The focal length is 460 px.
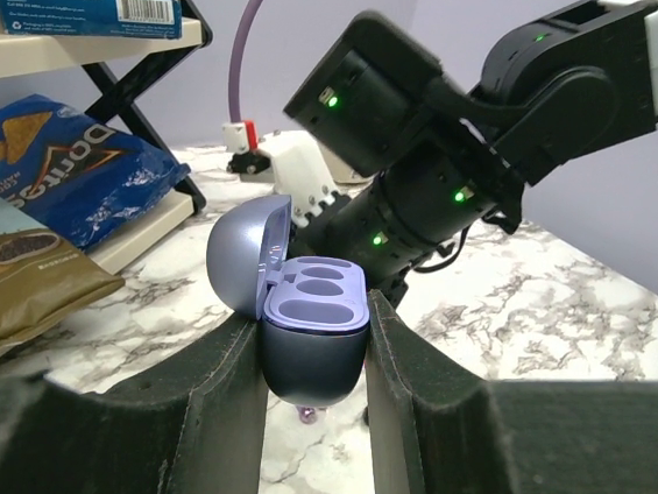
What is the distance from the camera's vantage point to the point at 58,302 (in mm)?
352

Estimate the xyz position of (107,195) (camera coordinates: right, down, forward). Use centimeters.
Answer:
(-21.9, -5.1, 45.3)

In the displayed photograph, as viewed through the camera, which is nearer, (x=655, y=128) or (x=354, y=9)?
(x=655, y=128)

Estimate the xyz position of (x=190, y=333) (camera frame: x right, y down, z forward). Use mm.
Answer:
(-127, 80, 421)

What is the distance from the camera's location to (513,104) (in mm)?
209

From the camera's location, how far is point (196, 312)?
44.5cm

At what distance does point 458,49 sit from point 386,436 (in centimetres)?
93.1

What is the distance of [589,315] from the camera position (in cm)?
56.0

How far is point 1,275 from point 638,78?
433mm

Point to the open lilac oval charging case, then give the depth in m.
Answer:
(312, 309), 0.114 m

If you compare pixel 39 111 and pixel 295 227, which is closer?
pixel 295 227

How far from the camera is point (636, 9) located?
0.190 m

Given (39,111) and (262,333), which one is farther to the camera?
(39,111)

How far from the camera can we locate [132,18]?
12.71 inches

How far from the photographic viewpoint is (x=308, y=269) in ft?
0.468

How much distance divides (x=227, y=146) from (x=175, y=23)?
4.50 inches

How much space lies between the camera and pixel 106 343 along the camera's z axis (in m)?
0.395

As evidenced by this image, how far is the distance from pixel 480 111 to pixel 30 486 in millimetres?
221
